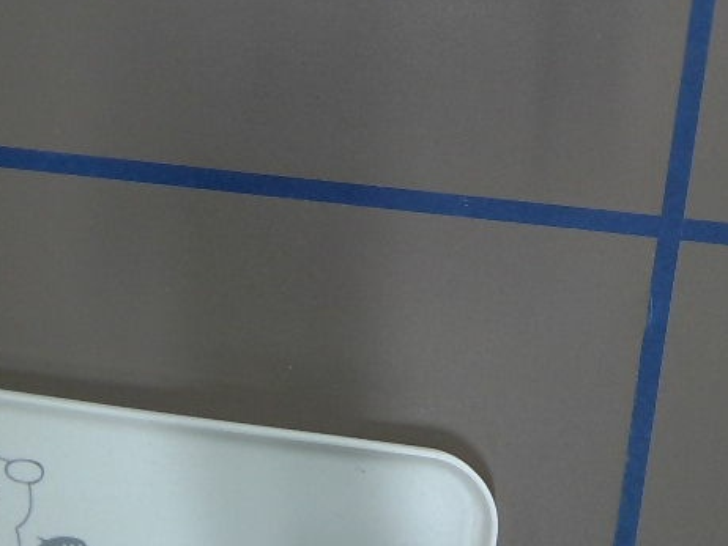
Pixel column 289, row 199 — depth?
It's about 34.0 centimetres away.
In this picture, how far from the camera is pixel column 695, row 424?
33.7 centimetres or so.
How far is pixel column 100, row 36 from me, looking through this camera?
Around 33.9 centimetres.
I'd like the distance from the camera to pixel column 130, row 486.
That's 35.4 centimetres.
